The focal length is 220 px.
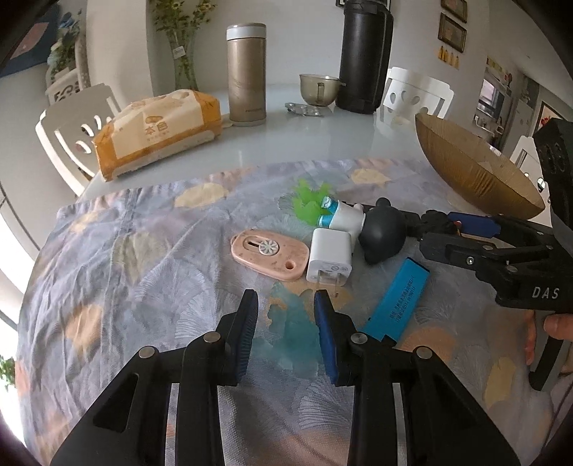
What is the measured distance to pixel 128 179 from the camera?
23.9cm

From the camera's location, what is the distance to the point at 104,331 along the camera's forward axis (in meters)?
0.108

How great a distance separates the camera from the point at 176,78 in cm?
57.5

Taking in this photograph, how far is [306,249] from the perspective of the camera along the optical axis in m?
0.157

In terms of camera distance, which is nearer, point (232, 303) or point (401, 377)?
point (401, 377)

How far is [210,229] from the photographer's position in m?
0.176

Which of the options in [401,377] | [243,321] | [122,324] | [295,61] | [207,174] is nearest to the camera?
[401,377]

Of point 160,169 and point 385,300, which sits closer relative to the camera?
point 385,300

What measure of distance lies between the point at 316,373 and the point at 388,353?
0.053m

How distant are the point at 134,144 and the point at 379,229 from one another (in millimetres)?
309

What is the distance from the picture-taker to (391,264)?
16.1 centimetres

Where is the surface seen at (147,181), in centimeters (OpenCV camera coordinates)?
(-17.2, -7.3, 23.3)

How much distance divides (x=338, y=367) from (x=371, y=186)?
0.695 ft

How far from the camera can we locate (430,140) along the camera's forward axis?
21.9 cm

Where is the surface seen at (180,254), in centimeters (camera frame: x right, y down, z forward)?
(-8.0, 1.2, 15.7)

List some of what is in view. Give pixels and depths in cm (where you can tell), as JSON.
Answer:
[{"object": "blue flat box", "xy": [398, 298], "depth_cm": 12.9}, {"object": "pink oval case", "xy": [269, 253], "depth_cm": 15.4}, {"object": "patterned cloth", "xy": [143, 251], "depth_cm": 15.6}, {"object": "black flask", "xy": [365, 57], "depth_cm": 36.0}, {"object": "glass cup", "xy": [319, 88]}, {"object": "tissue pack", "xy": [158, 133], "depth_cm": 24.2}]

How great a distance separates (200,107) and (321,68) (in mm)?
779

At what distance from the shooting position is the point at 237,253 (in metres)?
0.156
